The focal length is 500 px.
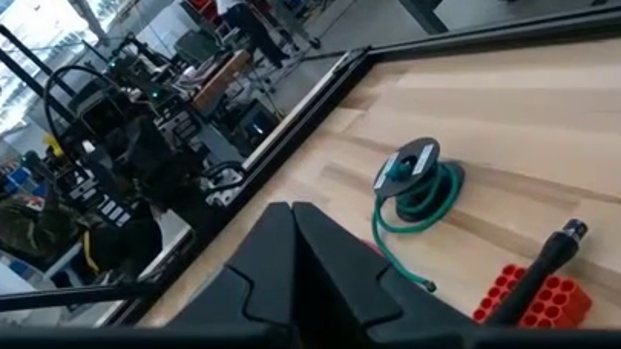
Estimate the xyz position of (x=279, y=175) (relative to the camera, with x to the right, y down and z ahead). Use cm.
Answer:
(-4.9, 0.0, 75.7)

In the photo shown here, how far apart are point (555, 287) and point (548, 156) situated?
0.393 feet

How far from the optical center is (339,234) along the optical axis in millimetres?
86

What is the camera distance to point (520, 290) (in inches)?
11.15

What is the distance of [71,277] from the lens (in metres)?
2.464

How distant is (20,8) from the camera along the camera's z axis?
4135mm

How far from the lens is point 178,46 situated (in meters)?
4.758

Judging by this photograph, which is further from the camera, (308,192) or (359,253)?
(308,192)

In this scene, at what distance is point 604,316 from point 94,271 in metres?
2.565

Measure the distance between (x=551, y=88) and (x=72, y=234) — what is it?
8.492 ft

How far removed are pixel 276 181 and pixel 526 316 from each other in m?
0.502

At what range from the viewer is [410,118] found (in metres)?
0.575

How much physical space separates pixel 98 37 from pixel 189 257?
4516 mm

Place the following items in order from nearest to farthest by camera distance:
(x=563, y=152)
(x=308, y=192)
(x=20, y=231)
(x=563, y=152), (x=308, y=192), (x=20, y=231)

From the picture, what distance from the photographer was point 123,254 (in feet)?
7.943

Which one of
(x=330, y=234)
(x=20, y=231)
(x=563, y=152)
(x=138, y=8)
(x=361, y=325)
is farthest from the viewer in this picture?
(x=138, y=8)

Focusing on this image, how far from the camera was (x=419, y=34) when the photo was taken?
10.446ft

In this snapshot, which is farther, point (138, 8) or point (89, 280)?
point (138, 8)

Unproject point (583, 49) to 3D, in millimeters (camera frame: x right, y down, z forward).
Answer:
(225, -105, 435)

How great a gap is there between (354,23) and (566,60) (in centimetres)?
438.8

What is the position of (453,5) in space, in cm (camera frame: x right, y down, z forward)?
(88.2, -106.3, 315.2)

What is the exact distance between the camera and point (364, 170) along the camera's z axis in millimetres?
567

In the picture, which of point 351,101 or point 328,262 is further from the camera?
point 351,101
